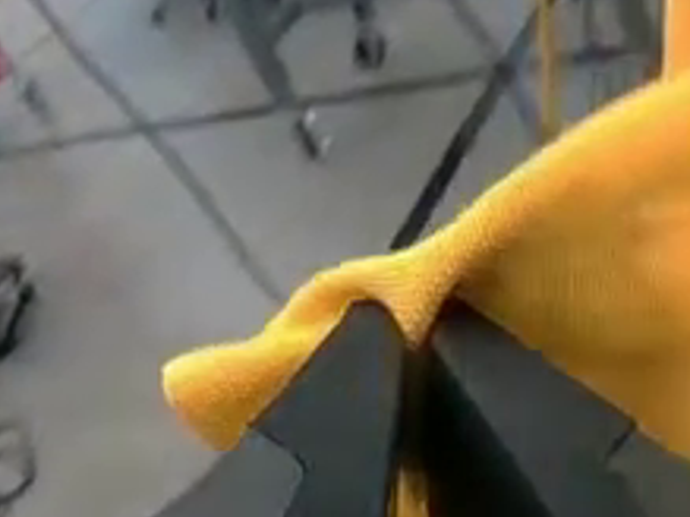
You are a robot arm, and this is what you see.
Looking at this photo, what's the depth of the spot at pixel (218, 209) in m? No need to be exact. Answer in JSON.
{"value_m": 3.1}
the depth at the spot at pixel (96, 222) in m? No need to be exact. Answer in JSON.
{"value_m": 3.4}
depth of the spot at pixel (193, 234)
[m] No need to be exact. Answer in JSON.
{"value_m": 3.0}
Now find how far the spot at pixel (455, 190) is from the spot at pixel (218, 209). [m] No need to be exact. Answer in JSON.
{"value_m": 0.8}
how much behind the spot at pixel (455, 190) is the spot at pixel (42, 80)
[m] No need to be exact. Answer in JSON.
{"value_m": 2.0}
